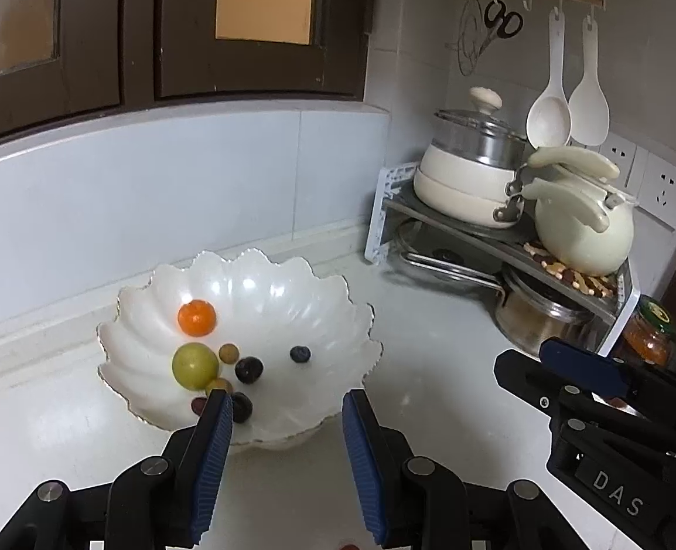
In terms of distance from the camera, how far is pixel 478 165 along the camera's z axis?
445mm

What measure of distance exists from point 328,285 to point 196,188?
201 millimetres

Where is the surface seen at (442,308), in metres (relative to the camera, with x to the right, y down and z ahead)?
(0.162, 0.048, 0.539)

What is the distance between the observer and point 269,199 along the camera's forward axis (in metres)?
0.489

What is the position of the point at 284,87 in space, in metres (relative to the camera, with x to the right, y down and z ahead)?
(-0.070, -0.284, 0.488)

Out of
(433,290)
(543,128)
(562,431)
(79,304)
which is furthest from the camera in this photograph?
(433,290)

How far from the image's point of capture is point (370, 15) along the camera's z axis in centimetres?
49.8

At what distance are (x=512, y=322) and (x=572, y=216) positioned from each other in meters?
0.177

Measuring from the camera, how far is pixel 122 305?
0.342 meters

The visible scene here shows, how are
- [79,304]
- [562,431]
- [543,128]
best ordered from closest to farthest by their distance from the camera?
1. [562,431]
2. [79,304]
3. [543,128]

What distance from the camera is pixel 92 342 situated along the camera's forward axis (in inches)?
14.50

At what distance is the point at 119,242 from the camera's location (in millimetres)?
364

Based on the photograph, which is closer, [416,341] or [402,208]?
[416,341]

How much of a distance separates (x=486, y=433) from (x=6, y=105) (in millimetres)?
652

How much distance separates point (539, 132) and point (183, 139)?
47.0 cm

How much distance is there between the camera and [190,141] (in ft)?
1.212

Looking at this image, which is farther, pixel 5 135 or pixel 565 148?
pixel 565 148

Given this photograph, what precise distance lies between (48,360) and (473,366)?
54.1 cm

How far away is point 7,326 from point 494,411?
59.0cm

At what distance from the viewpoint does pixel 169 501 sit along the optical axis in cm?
6.1

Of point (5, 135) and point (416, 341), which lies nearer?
point (5, 135)

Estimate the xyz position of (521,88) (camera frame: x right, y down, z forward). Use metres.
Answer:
(0.283, -0.281, 0.441)

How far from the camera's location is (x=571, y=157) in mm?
370
